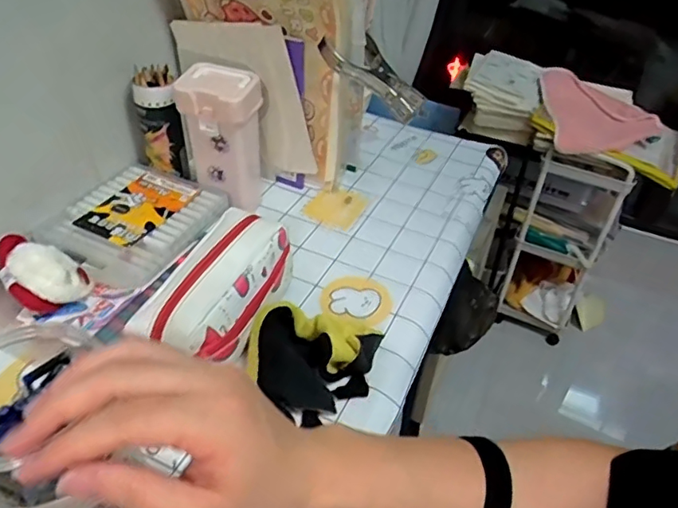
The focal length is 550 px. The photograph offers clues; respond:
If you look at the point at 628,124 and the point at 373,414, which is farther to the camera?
the point at 628,124

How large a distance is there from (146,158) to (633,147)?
1.07 m

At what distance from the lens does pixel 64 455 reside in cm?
25.2

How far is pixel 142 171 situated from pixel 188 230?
0.12m

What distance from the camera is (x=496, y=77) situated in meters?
1.35

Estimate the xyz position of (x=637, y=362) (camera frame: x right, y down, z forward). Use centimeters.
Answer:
(94.0, 34.2, 167.3)

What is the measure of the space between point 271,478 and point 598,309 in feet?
5.30

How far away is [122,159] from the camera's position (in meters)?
0.69

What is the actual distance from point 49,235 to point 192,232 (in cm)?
15.1

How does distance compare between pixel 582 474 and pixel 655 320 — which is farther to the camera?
pixel 655 320

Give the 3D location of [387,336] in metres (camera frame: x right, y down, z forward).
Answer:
(0.051, 0.087, 0.572)

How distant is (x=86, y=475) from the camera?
0.26 m

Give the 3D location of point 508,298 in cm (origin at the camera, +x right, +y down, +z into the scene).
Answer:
(50.5, 13.2, 160.1)

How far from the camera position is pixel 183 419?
262 mm

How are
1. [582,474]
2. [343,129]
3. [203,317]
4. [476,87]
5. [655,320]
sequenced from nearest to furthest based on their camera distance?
[582,474] → [203,317] → [343,129] → [476,87] → [655,320]

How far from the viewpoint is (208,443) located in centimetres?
26.2

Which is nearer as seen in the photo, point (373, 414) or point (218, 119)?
point (373, 414)

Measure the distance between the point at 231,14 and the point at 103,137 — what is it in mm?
209

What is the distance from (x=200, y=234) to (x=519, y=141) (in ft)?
3.15

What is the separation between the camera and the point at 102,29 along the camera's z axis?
617 mm

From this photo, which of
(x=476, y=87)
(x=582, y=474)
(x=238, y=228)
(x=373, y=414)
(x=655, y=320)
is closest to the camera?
(x=582, y=474)

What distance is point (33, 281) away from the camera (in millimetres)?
510

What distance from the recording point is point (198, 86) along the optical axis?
0.60 metres
